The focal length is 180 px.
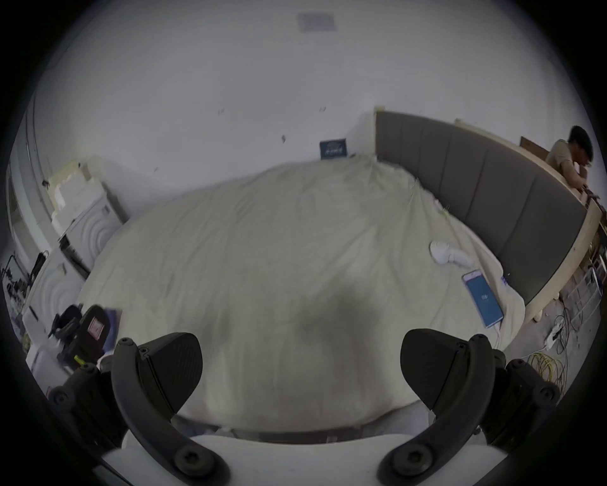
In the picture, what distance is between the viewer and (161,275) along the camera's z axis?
1.544 ft

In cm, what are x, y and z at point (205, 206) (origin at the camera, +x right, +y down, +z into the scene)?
(-46.5, -17.3, 75.5)

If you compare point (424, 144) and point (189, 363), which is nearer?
point (189, 363)

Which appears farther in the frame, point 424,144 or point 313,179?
point 313,179

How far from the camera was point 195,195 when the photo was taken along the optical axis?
2.943ft

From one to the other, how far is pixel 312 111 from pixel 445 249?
3.352ft

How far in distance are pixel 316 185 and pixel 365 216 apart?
28.4 centimetres

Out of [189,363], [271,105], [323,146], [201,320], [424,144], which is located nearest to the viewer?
[189,363]

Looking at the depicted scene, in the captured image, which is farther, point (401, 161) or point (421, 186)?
point (401, 161)

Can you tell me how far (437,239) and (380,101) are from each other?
1009 millimetres

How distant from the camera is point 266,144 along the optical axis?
1.017 meters

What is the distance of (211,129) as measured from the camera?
34.95 inches

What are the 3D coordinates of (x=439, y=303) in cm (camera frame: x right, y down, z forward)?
(29.9, 13.2, 30.7)

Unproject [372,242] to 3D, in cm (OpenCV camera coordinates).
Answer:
(18.2, -0.4, 45.1)

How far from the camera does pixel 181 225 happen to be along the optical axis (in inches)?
26.28

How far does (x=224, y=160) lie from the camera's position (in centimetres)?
104.2

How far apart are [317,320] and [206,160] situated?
1.200 metres

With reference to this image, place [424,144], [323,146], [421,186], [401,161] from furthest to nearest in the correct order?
[323,146] > [401,161] > [421,186] > [424,144]

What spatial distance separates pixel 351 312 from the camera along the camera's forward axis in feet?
1.123

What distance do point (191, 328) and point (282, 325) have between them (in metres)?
0.230

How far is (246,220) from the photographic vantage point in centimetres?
60.9

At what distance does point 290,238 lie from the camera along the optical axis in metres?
0.515

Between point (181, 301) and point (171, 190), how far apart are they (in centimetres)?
113.7
